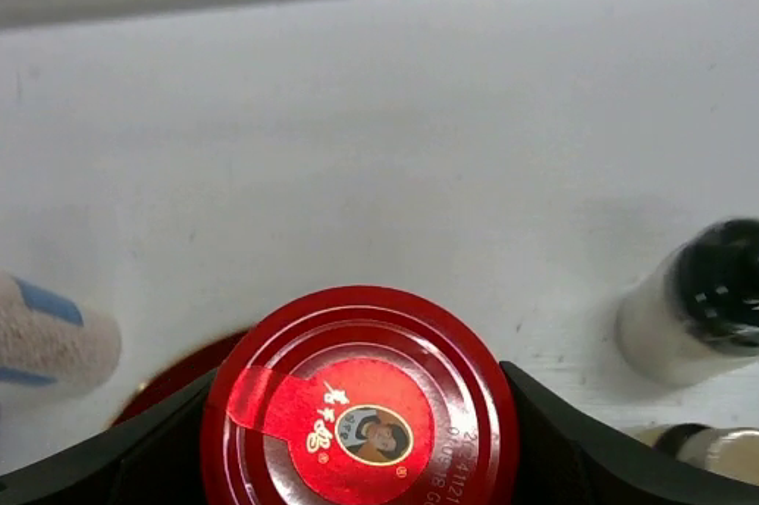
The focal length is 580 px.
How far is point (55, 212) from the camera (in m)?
0.437
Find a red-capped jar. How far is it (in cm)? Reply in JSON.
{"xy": [360, 433], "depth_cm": 10.5}
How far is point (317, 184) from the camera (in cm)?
41.1
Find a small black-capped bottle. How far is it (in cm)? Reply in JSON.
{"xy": [742, 289], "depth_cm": 23.5}
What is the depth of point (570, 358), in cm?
35.3
